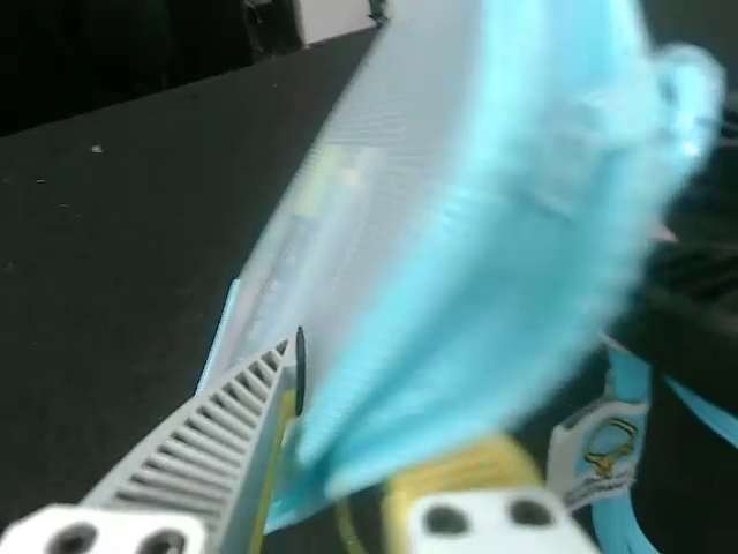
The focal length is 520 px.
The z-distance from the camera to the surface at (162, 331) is 29 centimetres.
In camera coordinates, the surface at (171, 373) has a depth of 27 centimetres.
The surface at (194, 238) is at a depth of 33 centimetres.
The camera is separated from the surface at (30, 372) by 28 centimetres.
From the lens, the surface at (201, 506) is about 8 centimetres away.
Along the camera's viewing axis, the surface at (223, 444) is 9 centimetres out.
